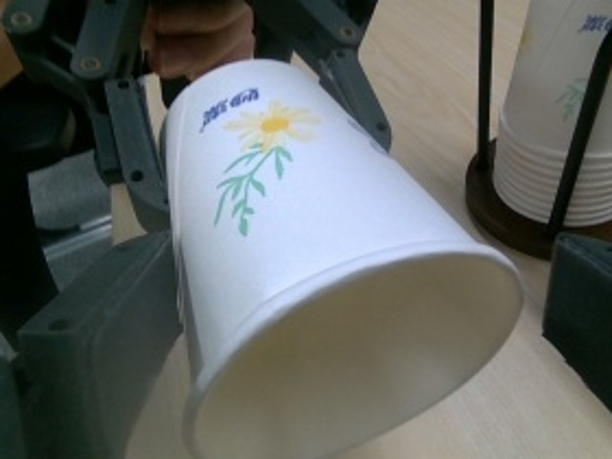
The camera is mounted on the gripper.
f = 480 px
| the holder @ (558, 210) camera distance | 22.4 cm |
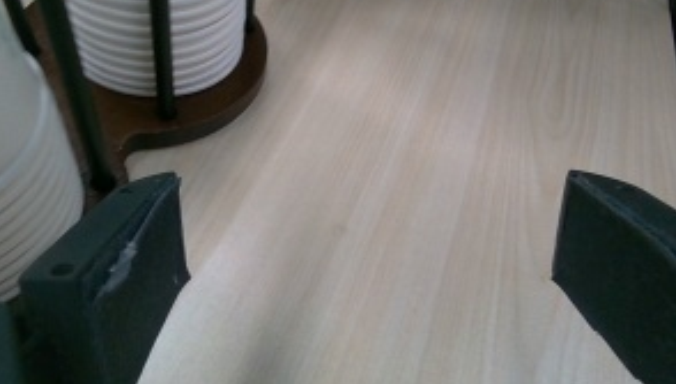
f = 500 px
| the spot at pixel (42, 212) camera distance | 13.5 cm |
